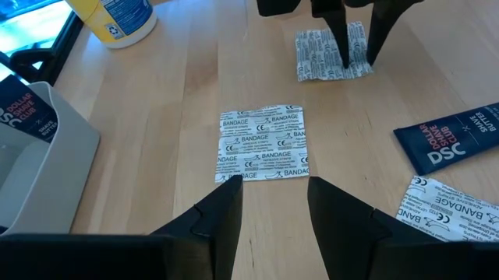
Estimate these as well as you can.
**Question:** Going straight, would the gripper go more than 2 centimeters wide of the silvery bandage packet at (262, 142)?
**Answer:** Yes.

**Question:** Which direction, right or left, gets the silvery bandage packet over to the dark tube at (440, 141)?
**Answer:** right

